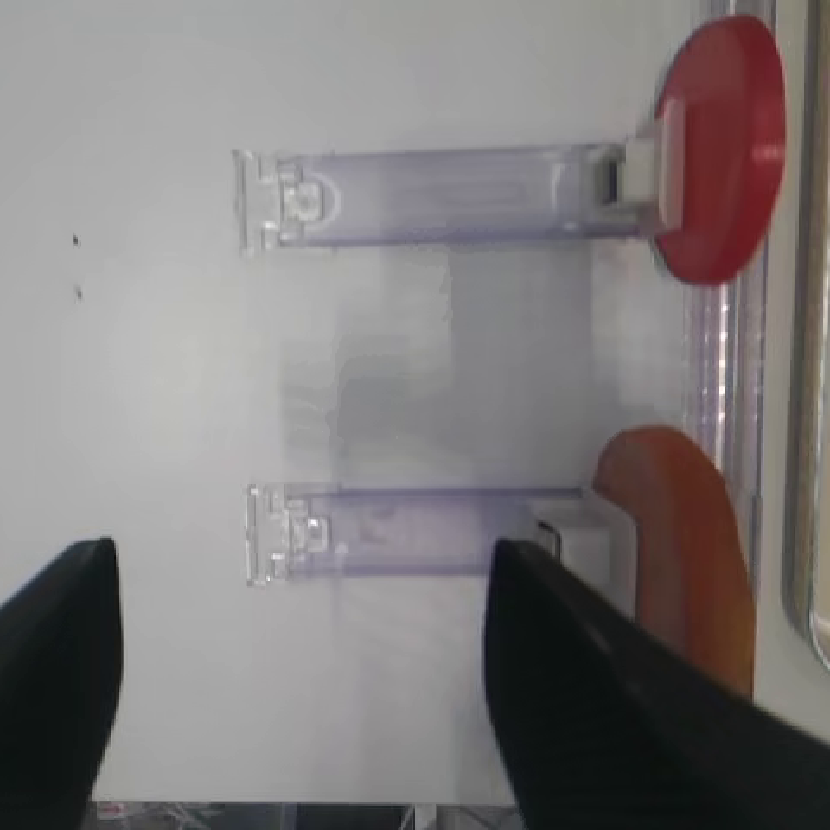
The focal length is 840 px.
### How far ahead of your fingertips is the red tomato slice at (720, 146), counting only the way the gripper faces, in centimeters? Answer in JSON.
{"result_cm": 15.4}

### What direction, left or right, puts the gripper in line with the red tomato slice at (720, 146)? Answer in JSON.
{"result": "right"}

